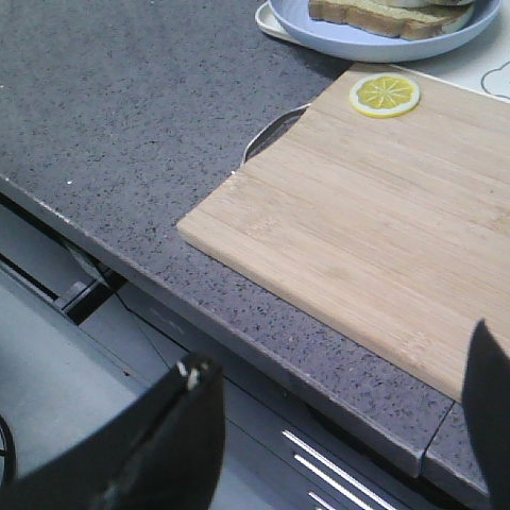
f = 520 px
Query: If the gripper visits the yellow lemon at (388,95) and then comes home, is the homeward part of the trip rightward as seen from the wrist camera?
Result: no
Query: Where would you grab the cutting board at (449,215), its right or left side, to pull it out toward the nearest side edge of the image?
Result: right
Query: With the camera's rightward direction counted as positive, is the sideways correction the gripper needs to line up with the yellow lemon at (388,95) negative or positive?
Result: positive
Query: If you cut the photo in half but wanted to keep the bread at (411,23), which half would you keep, right or left?
Result: right
